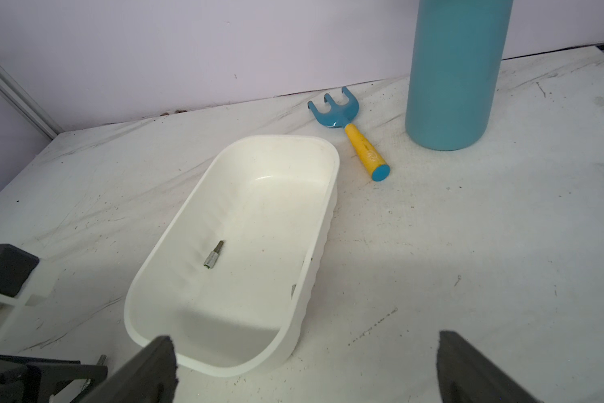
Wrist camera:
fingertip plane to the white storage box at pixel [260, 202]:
263mm
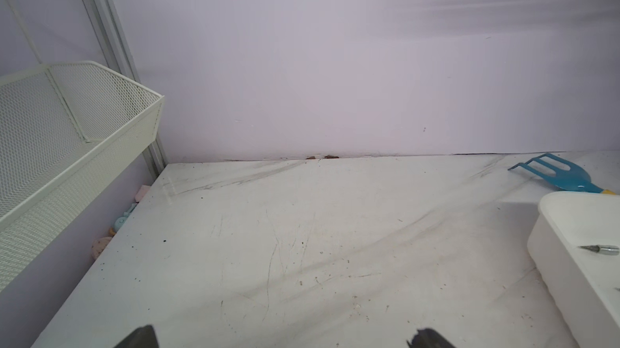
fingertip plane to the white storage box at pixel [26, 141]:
231mm
